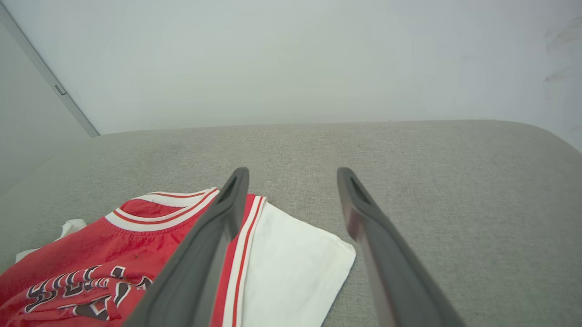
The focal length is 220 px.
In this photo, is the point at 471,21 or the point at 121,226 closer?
the point at 121,226

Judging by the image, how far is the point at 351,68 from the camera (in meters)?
0.530

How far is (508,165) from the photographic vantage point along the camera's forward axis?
294 mm

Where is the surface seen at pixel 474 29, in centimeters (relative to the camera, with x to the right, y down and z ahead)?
(38.5, -27.3, 43.9)

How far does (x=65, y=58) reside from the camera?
2.145 feet

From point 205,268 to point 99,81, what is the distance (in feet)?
2.947

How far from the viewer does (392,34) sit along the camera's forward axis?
0.472 meters

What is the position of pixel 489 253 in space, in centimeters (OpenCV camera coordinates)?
(19.7, 9.1, 20.8)

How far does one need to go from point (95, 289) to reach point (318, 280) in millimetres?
227

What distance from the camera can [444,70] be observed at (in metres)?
0.495

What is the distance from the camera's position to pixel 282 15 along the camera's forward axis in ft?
1.602

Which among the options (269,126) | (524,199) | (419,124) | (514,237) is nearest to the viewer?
(514,237)

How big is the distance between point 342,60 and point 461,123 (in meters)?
0.284

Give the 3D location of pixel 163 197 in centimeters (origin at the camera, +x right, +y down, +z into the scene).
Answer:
(-17.9, 5.2, 31.4)

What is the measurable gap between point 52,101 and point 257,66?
71.5 cm

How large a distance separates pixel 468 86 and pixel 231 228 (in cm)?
64.6

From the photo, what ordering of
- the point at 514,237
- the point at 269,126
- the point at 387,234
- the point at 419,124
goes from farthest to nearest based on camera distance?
the point at 269,126 → the point at 419,124 → the point at 514,237 → the point at 387,234

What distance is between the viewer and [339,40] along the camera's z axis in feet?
1.633

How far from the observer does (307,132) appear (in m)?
0.436

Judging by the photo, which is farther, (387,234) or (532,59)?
(532,59)

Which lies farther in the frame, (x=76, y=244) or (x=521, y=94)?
(x=521, y=94)

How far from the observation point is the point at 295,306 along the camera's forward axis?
7.80 inches

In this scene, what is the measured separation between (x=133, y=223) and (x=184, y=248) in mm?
265
